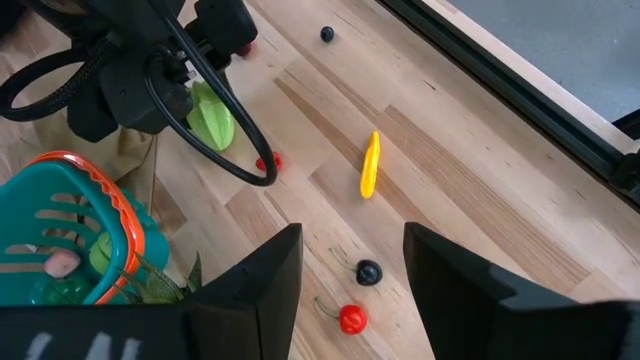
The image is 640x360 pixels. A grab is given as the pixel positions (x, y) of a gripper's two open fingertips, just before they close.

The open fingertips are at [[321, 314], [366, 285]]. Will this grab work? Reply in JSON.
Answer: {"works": false, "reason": "slips"}

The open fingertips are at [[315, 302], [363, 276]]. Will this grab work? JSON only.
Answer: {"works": false, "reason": "misses"}

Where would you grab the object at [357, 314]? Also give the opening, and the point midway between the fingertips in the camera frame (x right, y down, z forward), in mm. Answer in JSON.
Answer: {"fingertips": [[331, 301], [374, 333]], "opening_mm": 48, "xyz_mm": [25, 128, 302]}

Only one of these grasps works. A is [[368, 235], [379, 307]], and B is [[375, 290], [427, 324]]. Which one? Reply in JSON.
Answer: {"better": "A", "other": "misses"}

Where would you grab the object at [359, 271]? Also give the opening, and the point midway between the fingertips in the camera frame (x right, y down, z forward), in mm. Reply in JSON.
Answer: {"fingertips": [[346, 271], [393, 272]], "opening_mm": 44, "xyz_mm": [41, 85, 303]}

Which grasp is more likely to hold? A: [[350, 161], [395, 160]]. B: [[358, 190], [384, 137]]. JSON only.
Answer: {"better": "A", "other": "slips"}

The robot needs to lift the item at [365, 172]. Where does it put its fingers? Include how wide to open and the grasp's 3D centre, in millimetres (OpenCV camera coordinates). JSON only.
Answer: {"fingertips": [[354, 161], [389, 166]], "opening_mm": 35, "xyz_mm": [45, -16, 318]}

